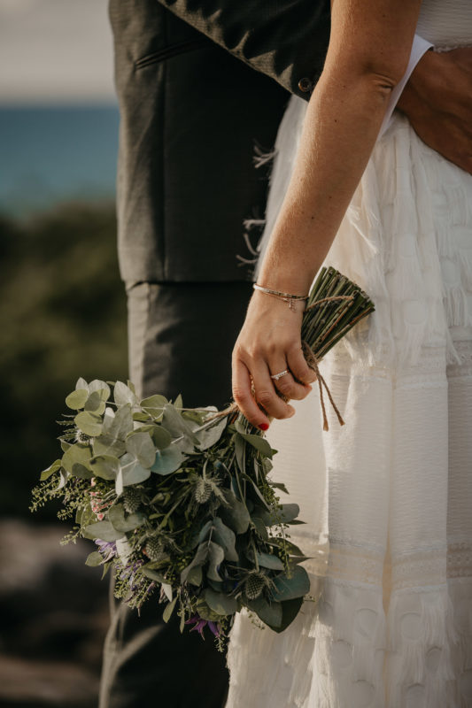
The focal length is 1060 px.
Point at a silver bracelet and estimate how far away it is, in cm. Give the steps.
Location: (281, 295)
Edges: (252, 286), (306, 299)
Size in pixels = √((306 − 252)² + (299 − 286)²) = 56 px
Actual size ≈ 5.9 cm
Depth = focal length × actual size ÷ size in pixels = 1060 × 5.9 ÷ 56 = 111.7 cm
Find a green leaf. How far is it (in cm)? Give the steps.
Location: (225, 539)
Edges: (213, 519), (236, 561)
Size in pixels = √((236 − 213)² + (561 − 519)²) = 48 px
Actual size ≈ 5.0 cm
Depth = focal length × actual size ÷ size in pixels = 1060 × 5.0 ÷ 48 = 110.4 cm
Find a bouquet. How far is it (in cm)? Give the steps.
Location: (190, 491)
Edges: (121, 597), (334, 271)
Size in pixels = √((334 − 121)² + (597 − 271)²) = 389 px
Actual size ≈ 41.4 cm
Depth = focal length × actual size ÷ size in pixels = 1060 × 41.4 ÷ 389 = 112.8 cm
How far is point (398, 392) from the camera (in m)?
1.131
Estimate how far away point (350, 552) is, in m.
1.135
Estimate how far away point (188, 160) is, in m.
1.368
